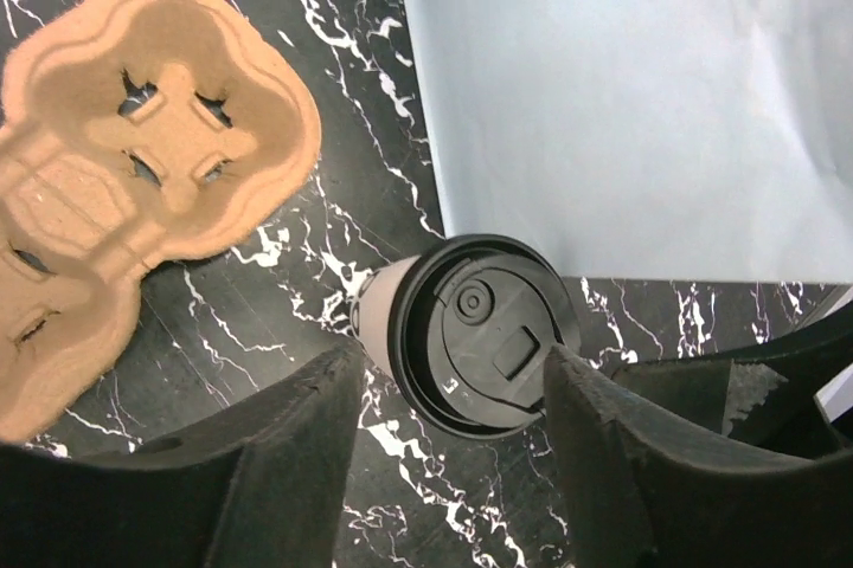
**Question:** To guide a person at the camera from the pulp carrier at <97, 213> to the black-lidded cup at <482, 337>, do I say go left or right?
**Answer:** right

**Question:** Suppose the black-lidded cup at <482, 337> is rotated so it points at the pulp carrier at <97, 213>. Does it then point right or left in the camera's view?
**Answer:** left

**Question:** If your eyes travel down the frame, which of the pulp carrier at <97, 213> or the black-lidded cup at <482, 337> is the final one they meet?
**Answer:** the black-lidded cup

**Question:** Suppose the photo is turned upside down. Does the pulp carrier at <97, 213> end up nearer the top than the black-lidded cup at <482, 337>?
**Answer:** no

